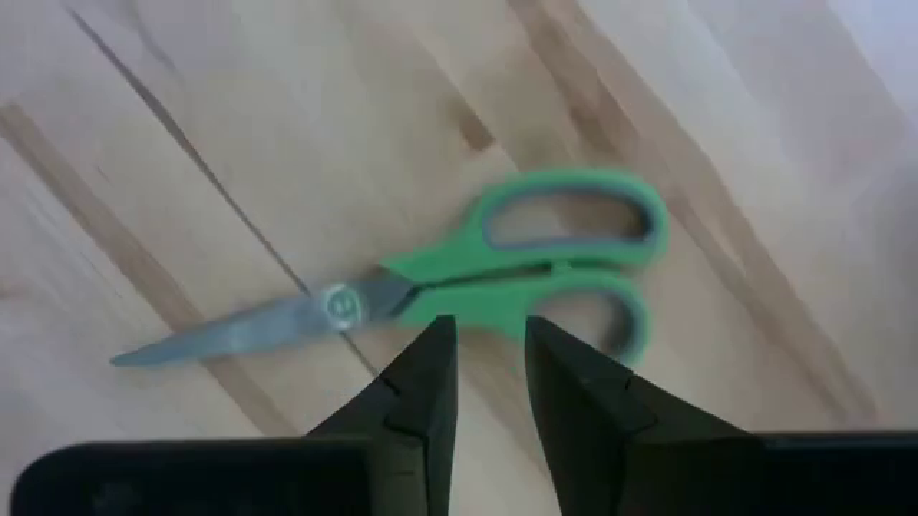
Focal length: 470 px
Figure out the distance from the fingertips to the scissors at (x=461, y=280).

Straight-line range from the fingertips to the scissors at (x=461, y=280): 0.061 meters.

